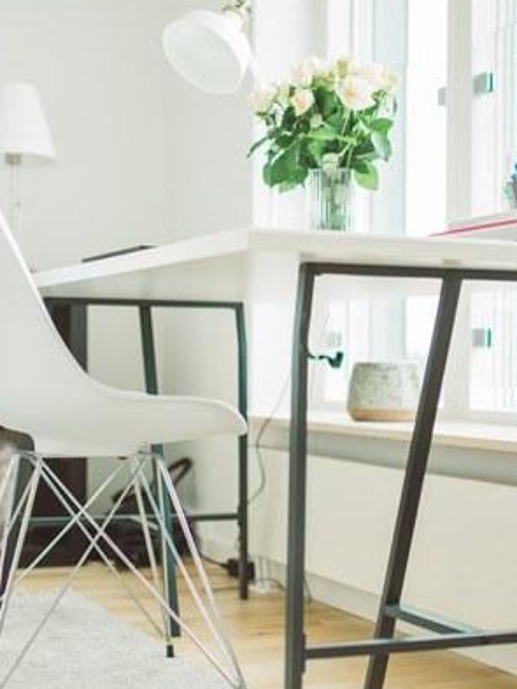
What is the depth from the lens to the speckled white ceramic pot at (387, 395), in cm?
280.9
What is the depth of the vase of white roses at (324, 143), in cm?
203.3
